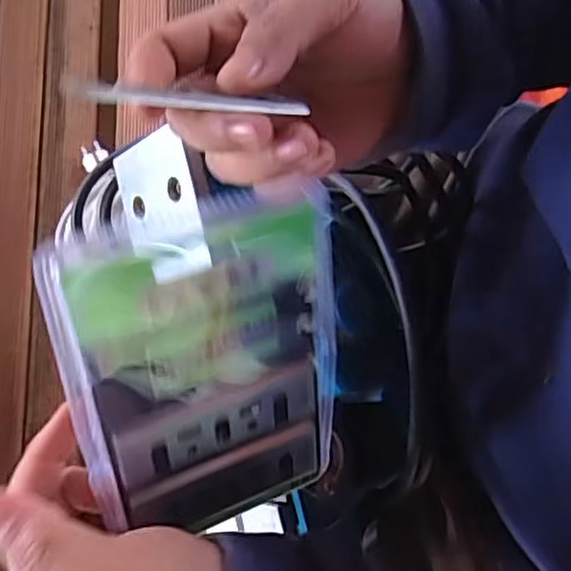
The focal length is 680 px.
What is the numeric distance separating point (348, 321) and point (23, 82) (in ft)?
2.744

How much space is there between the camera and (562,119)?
32.5 cm

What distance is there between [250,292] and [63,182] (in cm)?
79.4

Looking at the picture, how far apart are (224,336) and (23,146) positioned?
2.685 feet

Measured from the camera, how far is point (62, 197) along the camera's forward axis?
0.962 metres

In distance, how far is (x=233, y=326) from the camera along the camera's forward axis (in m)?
0.251

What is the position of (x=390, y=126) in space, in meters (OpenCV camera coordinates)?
(0.046, -0.070, 0.296)

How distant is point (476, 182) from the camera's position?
423 mm

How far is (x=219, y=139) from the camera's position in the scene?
0.797 ft

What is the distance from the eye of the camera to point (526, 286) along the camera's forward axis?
0.352m

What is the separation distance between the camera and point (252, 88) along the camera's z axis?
24.0cm

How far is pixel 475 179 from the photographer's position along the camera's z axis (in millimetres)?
424

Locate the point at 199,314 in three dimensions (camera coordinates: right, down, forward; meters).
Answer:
(-0.031, 0.010, 0.244)

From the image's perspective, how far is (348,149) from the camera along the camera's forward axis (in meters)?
0.305

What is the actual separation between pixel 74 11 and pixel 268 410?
91.5cm

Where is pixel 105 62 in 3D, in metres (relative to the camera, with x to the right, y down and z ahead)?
(-0.279, -0.348, 1.039)
